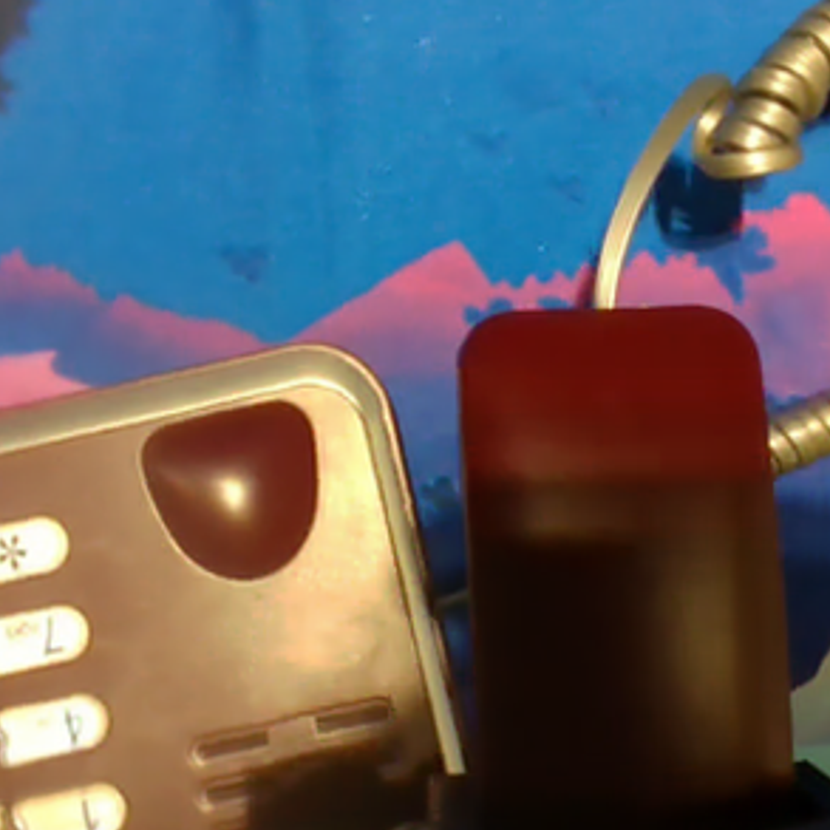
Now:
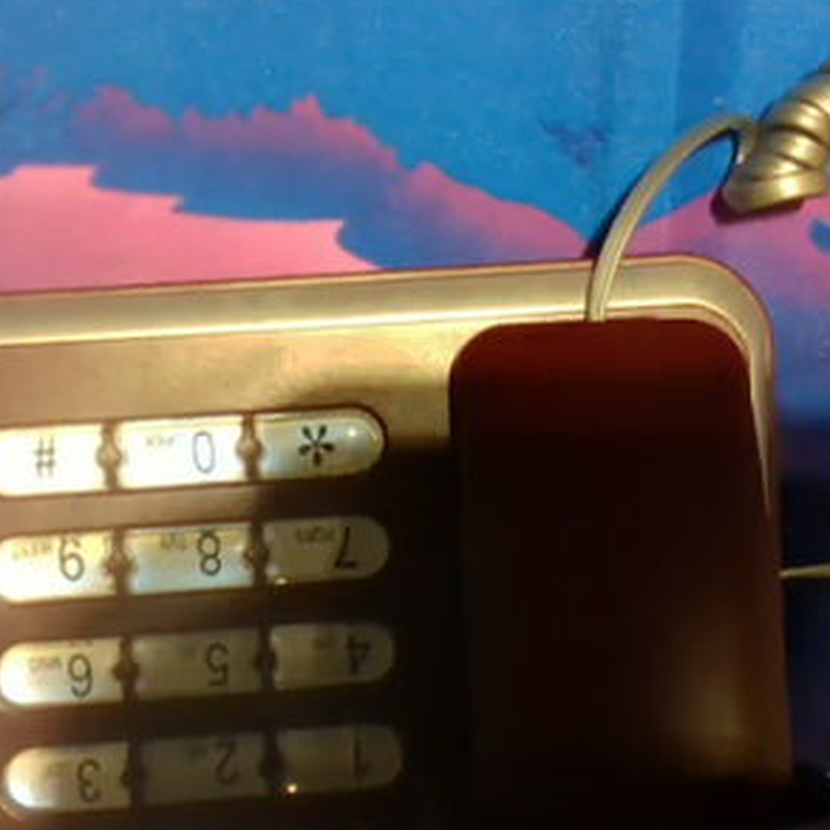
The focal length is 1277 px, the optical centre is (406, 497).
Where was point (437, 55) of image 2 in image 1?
[111, 209]
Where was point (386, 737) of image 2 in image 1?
[111, 795]
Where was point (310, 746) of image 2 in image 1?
[43, 812]
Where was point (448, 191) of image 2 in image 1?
[140, 321]
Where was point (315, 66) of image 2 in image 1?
[10, 233]
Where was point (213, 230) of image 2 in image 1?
out of view
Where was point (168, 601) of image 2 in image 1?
out of view
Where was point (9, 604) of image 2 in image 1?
out of view
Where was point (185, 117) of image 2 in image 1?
out of view
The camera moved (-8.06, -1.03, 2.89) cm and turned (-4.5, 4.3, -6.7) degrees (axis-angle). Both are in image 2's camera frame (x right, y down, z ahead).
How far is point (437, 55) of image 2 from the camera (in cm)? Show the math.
Same point in image 1: (111, 209)
Lens distortion: small
With the camera's turn undone = (111, 209) rotated by (4.5, -4.3, 6.7) degrees = (44, 55)
Disparity in x = 44 − 437 = -393 px
Pixels from centre = 44 − 406 = -362 px
Depth = (focal length × move right − pixels from centre × move ahead) ÷ disparity = (1277 × (-8.06) − (-362) × 2.89) ÷ (-393) = (-10292.62 − (-1046.18)) ÷ (-393) = -9246.44 ÷ (-393) = 23.5 cm
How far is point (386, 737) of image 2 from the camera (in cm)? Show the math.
Same point in image 1: (111, 795)
Lens distortion: small
With the camera's turn undone = (111, 795) rotated by (4.5, -4.3, 6.7) degrees = (-14, 654)
Disparity in x = -14 − 386 = -400 px
Pixels from centre = -14 − 406 = -420 px
Depth = (focal length × move right − pixels from centre × move ahead) ÷ disparity = (1277 × (-8.06) − (-420) × 2.89) ÷ (-400) = (-10292.62 − (-1213.8)) ÷ (-400) = -9078.82 ÷ (-400) = 22.7 cm
